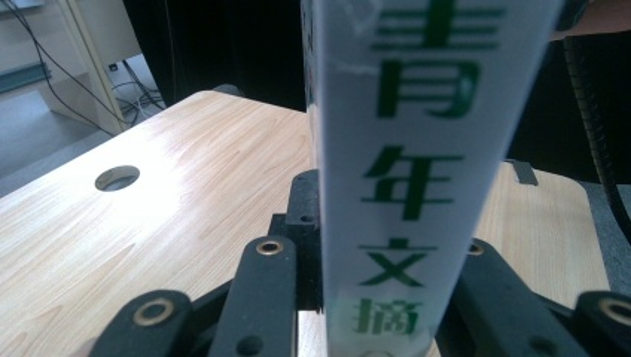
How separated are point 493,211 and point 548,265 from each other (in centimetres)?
7.4

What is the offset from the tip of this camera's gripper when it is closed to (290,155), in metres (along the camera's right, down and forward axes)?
(-0.043, -0.036, 0.318)

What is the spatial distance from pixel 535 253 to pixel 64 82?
1740 millimetres

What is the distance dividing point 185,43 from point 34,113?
1037 millimetres

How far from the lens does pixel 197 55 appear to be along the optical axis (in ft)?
4.641

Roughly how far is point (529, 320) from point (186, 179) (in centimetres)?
38.6

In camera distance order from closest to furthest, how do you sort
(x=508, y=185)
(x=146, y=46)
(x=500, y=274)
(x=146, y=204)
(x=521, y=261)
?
1. (x=500, y=274)
2. (x=521, y=261)
3. (x=146, y=204)
4. (x=508, y=185)
5. (x=146, y=46)

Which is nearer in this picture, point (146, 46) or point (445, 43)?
point (445, 43)

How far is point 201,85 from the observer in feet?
4.908

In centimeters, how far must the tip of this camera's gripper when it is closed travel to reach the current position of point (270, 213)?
24.3

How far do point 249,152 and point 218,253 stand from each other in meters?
0.168

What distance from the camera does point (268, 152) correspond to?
43.6 centimetres

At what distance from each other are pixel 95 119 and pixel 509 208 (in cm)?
171.9

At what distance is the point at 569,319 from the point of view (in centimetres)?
6.2

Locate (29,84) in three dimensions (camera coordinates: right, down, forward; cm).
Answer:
(-104.6, -34.2, 116.7)

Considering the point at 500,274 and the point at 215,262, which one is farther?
the point at 215,262

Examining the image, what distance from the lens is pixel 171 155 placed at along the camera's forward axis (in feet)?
1.399

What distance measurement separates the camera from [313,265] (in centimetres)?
8.5

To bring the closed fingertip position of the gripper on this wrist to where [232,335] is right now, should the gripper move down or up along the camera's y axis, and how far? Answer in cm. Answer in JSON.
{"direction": "down", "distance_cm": 1.9}

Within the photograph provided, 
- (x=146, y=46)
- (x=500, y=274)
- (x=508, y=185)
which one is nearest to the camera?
(x=500, y=274)

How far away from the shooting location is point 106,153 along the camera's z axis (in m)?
0.429

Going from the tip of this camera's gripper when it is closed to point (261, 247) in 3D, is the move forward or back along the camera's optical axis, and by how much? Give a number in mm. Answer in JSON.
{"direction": "back", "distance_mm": 37}

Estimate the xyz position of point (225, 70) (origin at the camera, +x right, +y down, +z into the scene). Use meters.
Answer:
(-0.447, -0.534, 1.600)

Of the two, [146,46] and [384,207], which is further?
[146,46]

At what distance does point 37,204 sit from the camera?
35.2 centimetres

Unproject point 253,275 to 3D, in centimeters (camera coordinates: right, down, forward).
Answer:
(-1.3, 2.0, 6.6)

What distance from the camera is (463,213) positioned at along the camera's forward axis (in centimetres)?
4.7
